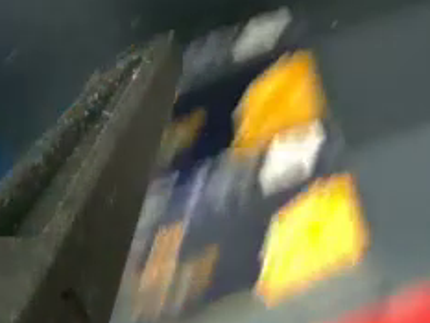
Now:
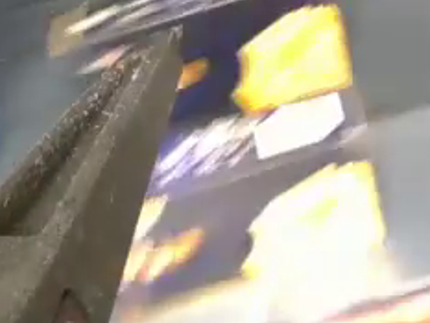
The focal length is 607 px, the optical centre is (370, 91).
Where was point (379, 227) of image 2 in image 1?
[367, 240]
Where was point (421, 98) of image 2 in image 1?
[391, 131]
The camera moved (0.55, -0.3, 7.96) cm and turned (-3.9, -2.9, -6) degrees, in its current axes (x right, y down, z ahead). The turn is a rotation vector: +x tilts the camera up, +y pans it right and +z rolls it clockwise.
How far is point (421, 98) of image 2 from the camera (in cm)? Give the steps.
Same point in image 1: (391, 131)
Lens distortion: small
Without the rotation = (391, 131) rotated by (3.9, 2.9, 6) degrees = (420, 93)
Parallax in y = 93 - 98 = -5 px, too small to triangulate
Estimated depth ~ 41.9 cm
